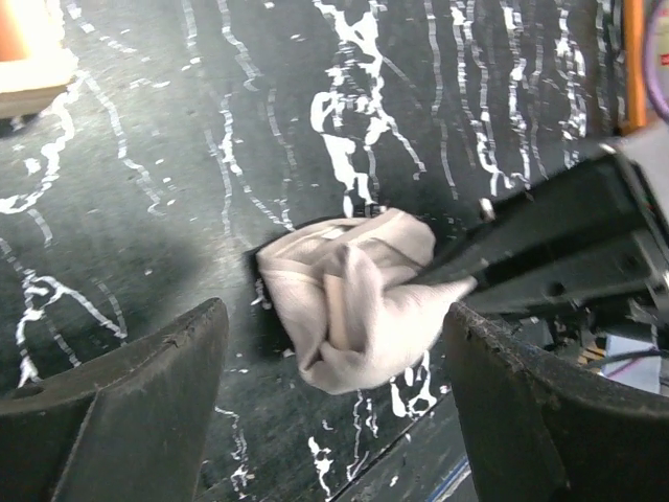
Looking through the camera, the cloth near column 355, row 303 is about 19.6 cm away.
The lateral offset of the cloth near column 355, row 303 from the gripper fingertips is 0.9 cm right.
